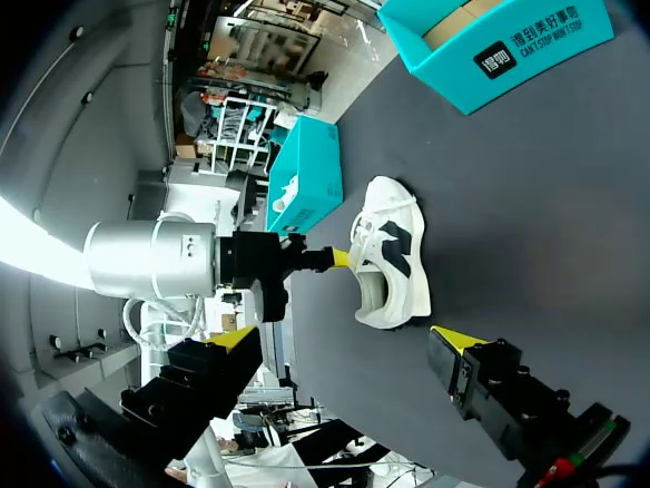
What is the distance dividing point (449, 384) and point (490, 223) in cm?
28.5

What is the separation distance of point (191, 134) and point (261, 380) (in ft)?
12.505

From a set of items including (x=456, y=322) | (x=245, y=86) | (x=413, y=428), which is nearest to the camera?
(x=456, y=322)

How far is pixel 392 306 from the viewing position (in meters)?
0.341

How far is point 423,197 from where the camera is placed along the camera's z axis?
39.2cm

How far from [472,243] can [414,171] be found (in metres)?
0.189

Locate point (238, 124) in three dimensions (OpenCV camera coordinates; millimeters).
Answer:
(-1449, -1942, 3294)

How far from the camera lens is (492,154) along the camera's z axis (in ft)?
0.862

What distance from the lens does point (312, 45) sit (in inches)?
144.66

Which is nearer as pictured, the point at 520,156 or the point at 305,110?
the point at 520,156

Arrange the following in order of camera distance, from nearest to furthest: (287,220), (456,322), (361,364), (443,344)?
(443,344) < (456,322) < (361,364) < (287,220)

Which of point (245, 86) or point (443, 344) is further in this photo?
point (245, 86)

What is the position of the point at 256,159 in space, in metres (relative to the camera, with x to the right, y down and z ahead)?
(-1.497, -1.796, 4.667)

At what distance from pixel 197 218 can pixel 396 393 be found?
5.194 m

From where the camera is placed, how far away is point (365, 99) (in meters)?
0.589

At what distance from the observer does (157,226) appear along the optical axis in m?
0.227

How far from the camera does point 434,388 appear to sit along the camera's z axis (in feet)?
1.052

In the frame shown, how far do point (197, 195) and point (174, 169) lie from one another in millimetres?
936

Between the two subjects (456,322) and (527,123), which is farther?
(456,322)

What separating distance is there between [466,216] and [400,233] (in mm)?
117

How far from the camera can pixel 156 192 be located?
4216 mm

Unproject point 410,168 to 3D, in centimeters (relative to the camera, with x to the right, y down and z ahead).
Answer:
(16.7, -15.0, 42.6)

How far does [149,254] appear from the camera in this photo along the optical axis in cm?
20.9
